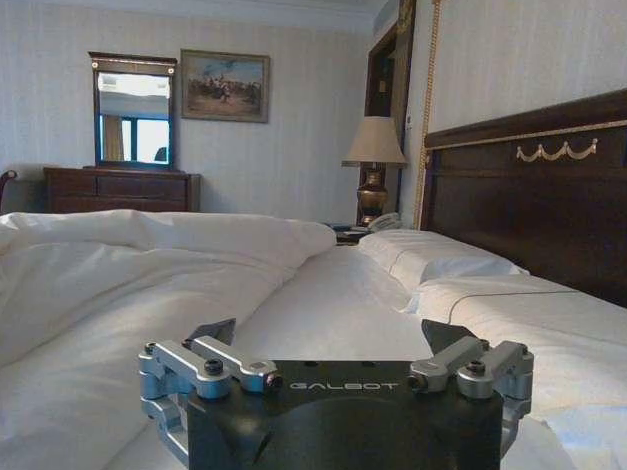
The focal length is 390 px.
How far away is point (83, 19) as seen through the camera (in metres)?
3.40

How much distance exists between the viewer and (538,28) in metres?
1.40

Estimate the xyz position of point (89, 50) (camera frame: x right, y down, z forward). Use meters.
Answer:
(-1.988, -1.639, 3.443)

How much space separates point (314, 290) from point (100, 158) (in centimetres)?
314.0

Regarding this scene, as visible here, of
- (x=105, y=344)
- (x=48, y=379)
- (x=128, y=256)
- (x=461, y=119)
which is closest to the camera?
(x=48, y=379)

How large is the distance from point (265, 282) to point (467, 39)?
1.61 m

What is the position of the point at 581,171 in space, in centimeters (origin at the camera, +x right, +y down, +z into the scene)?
(77.2, -18.3, 112.5)

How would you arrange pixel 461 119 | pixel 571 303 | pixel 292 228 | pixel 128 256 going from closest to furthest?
pixel 128 256 → pixel 571 303 → pixel 292 228 → pixel 461 119

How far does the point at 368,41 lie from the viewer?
372.1 cm

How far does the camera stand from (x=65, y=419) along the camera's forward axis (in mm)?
431

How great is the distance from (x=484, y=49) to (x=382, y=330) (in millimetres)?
1435

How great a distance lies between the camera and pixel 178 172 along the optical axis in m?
3.46

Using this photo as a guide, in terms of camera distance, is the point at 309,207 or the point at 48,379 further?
the point at 309,207

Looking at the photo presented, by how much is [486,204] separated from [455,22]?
1058 mm

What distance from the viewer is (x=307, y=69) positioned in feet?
12.13

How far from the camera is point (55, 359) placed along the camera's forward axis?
1.649 ft

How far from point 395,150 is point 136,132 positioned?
7.979 feet

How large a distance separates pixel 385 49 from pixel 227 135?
1605 millimetres

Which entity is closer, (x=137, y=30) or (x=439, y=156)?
(x=439, y=156)

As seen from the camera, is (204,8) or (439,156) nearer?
(439,156)

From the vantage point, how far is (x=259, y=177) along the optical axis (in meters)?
3.80

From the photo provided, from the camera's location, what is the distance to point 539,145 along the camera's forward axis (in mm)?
1290

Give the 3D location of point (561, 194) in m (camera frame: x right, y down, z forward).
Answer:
(0.762, -0.124, 1.200)
